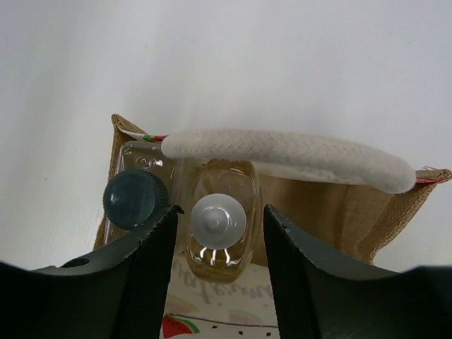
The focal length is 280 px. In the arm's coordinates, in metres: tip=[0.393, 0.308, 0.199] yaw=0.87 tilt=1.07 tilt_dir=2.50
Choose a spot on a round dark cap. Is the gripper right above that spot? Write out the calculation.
Round dark cap: at (135, 194)
Spot straight below the gripper: (219, 209)
Error right in the image ≈ -0.047 m
Error up in the image ≈ 0.008 m
Image right, in the arm's axes = (cos(yaw), sin(yaw)) = (cos(0.87), sin(0.87)) = (0.645, 0.764)
Image up, in the arm's axes = (-sin(yaw), cos(yaw)) = (-0.764, 0.645)
Move = error right · image right + error up · image up = -0.047 · (0.645, 0.764) + 0.008 · (-0.764, 0.645) = (-0.036, -0.031) m
Goal = tip + move = (0.393, 0.308) + (-0.036, -0.031) = (0.357, 0.277) m
Length of the move = √((-0.036)² + (-0.031)²) = 0.048 m
Lined up (within 0.02 m)? 0.048 ≥ 0.02, so no
